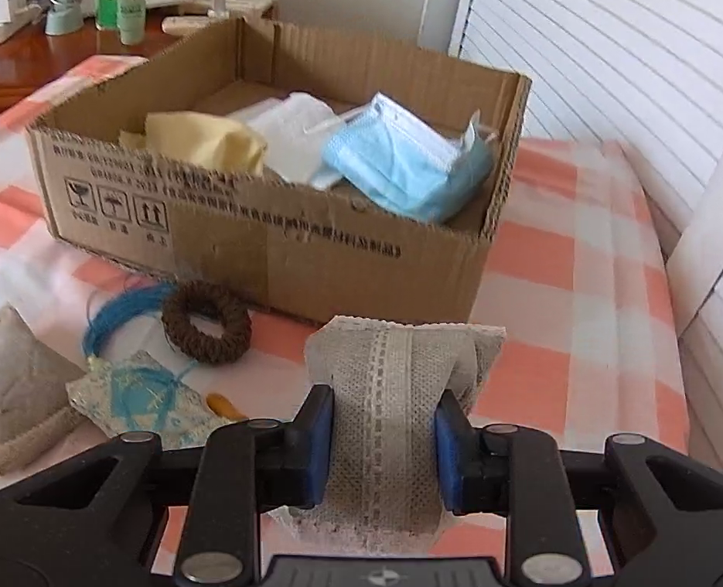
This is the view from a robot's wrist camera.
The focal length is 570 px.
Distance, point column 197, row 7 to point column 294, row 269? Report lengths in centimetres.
71.8 centimetres

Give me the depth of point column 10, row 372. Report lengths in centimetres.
22.9 centimetres

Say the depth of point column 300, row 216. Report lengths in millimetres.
251 millimetres

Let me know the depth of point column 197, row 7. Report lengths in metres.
0.798 metres

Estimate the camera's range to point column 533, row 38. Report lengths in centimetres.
69.0 centimetres

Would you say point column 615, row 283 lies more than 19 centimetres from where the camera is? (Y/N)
Y

